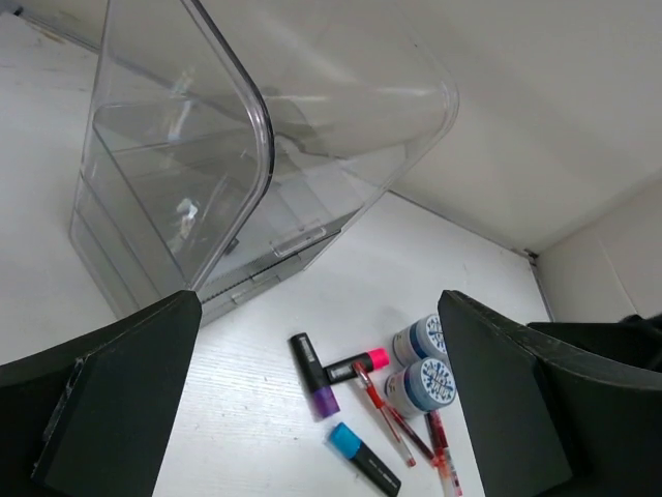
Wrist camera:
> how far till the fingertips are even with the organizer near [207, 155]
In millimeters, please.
110
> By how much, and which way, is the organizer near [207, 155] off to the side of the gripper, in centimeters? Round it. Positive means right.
-7
